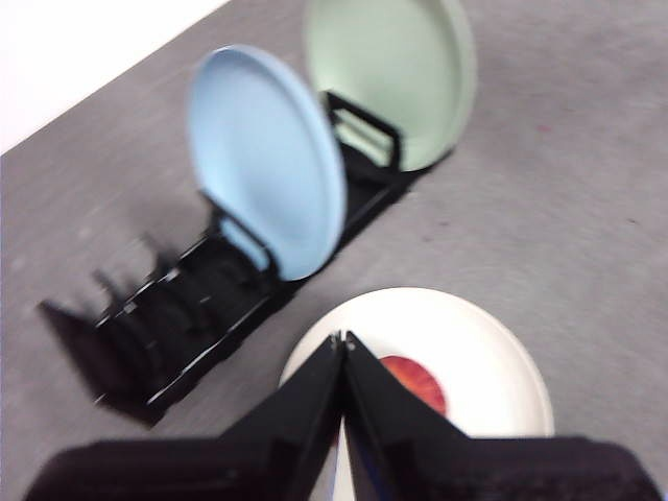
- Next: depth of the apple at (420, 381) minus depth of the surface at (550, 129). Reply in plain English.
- Looks like -179 millimeters.
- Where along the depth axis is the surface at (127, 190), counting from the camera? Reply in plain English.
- Maybe 572 millimeters.
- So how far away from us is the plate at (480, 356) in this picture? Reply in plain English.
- Roughly 378 millimeters from the viewpoint.
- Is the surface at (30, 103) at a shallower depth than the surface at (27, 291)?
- No
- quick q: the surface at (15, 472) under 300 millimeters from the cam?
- No
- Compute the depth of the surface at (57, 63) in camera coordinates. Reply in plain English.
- I'd say 643 millimeters.
